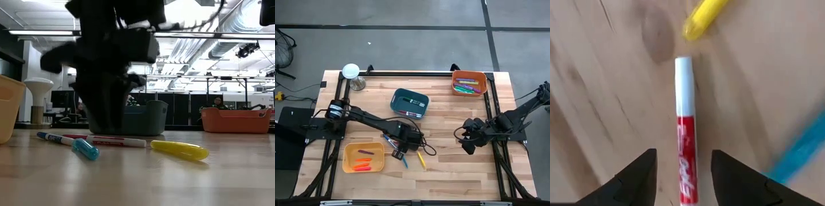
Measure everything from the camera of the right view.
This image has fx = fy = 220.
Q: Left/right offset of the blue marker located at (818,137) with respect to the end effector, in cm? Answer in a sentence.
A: The sideways correction needed to align the end effector with the blue marker located at (818,137) is 6.9 centimeters right.
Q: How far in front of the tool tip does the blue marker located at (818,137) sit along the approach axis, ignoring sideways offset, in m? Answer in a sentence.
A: Measured along the approach axis, the fingertips are short of the blue marker located at (818,137) by 0.008 meters.
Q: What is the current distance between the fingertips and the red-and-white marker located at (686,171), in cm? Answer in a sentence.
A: The distance separating the red-and-white marker located at (686,171) from the fingertips is 0.8 centimeters.
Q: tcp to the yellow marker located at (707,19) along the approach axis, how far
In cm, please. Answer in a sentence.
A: In the gripper's forward direction, the gap from the tips to the yellow marker located at (707,19) measures 2.2 centimeters.
